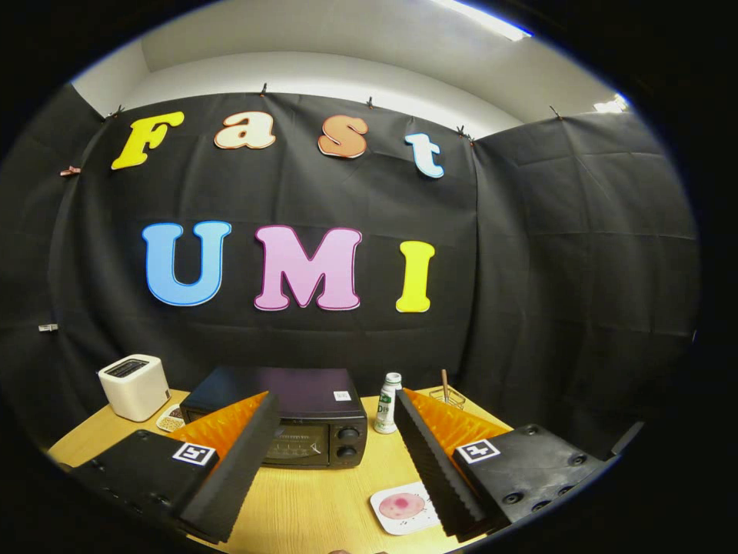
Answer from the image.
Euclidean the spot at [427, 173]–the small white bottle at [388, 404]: 108.3 centimetres
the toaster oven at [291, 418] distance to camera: 33.3 centimetres
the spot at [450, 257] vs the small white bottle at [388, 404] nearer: the small white bottle at [388, 404]
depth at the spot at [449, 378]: 108.7 centimetres
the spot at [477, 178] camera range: 120.7 centimetres
